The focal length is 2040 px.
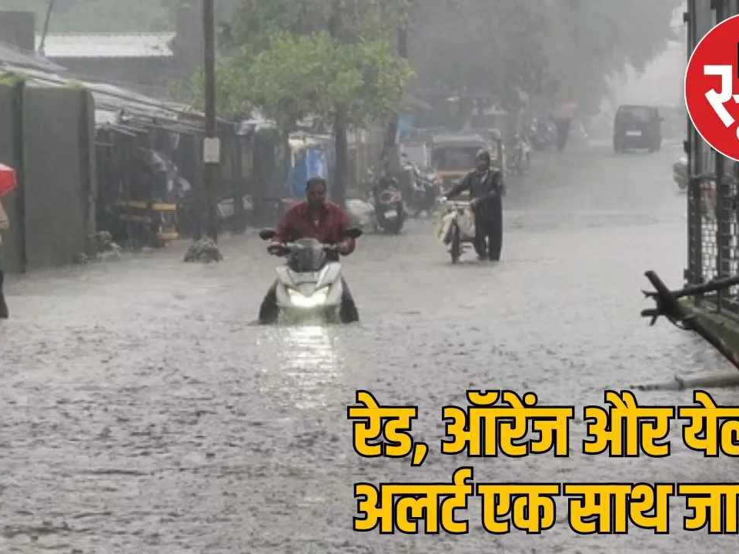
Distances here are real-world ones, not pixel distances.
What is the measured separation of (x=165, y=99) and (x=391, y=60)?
12192mm

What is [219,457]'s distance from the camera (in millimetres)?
10603

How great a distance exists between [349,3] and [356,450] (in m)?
36.2

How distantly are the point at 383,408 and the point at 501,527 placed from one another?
149 inches

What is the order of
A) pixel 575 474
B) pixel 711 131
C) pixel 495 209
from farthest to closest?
pixel 495 209, pixel 711 131, pixel 575 474

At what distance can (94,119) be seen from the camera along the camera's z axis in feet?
108

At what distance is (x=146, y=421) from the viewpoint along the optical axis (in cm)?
1211

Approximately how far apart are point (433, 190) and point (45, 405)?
38852 millimetres

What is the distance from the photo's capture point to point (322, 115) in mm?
44555

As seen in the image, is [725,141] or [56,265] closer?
[725,141]

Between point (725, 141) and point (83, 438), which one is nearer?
point (83, 438)

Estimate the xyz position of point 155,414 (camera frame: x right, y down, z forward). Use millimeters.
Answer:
(-1309, 839, 12458)

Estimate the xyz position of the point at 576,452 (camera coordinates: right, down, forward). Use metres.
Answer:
(1.08, 0.91, 10.67)

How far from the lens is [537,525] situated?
855 cm

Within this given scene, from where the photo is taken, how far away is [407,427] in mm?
11518

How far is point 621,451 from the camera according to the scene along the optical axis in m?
10.6

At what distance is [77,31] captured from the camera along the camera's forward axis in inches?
3038

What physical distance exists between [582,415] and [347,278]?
15526mm

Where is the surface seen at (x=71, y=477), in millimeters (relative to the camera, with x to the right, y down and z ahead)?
(-1458, 980, 9973)

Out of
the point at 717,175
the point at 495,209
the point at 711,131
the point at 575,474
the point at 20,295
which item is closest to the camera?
the point at 575,474

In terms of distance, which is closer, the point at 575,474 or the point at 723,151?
the point at 575,474

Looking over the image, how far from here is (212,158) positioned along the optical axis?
33.9 metres

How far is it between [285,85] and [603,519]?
115 feet
